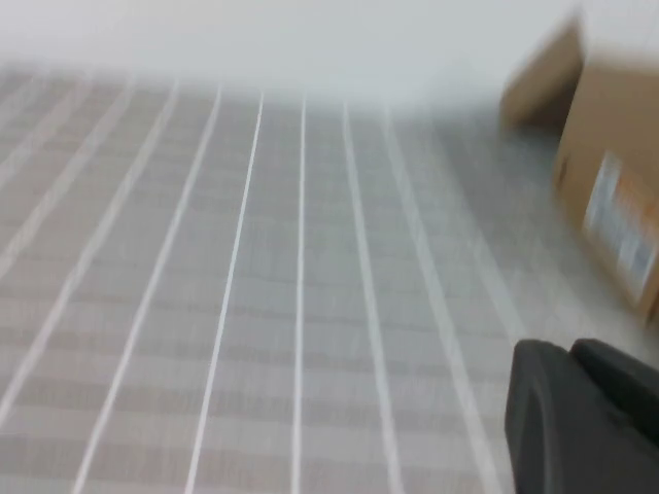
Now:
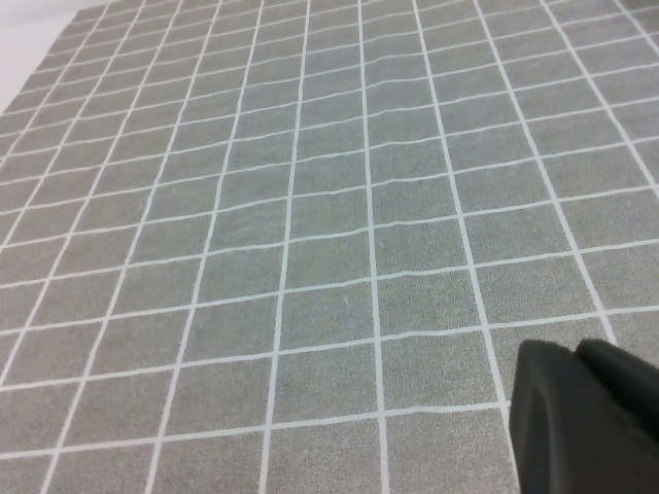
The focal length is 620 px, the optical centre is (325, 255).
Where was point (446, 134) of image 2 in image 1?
[303, 292]
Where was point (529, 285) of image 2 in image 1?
[346, 456]
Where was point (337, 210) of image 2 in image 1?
[183, 339]
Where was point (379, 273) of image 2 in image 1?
[209, 413]
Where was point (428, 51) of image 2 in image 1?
[303, 213]
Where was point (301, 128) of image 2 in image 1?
[168, 249]
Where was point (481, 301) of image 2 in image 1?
[300, 462]
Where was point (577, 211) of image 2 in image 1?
[400, 393]
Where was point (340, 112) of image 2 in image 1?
[210, 245]
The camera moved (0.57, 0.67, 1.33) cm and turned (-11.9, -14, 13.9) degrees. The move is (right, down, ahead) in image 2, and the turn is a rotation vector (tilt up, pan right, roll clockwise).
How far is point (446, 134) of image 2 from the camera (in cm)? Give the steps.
Match in image 1: (303, 292)
Lens distortion: small
With the camera's turn undone = (303, 292) rotated by (11.9, 14, -13.9) degrees = (450, 148)
Disparity in y = 148 − 134 = 14 px
Pixels from centre = 148 − 255 = -107 px
Depth = (focal length × move down − pixels from centre × move ahead) ÷ disparity = (620 × 0.67 − (-107) × 1.33) ÷ 14 = (415.4 − (-142.31)) ÷ 14 = 557.71 ÷ 14 = 39.8 cm
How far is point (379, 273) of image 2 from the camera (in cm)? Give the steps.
Match in image 1: (209, 413)
Lens distortion: small
With the camera's turn undone = (209, 413) rotated by (11.9, 14, -13.9) degrees = (386, 285)
Disparity in y = 285 − 273 = 12 px
Pixels from centre = 285 − 255 = 30 px
Depth = (focal length × move down − pixels from centre × move ahead) ÷ disparity = (620 × 0.67 − 30 × 1.33) ÷ 12 = (415.4 − 39.9) ÷ 12 = 375.5 ÷ 12 = 31.3 cm
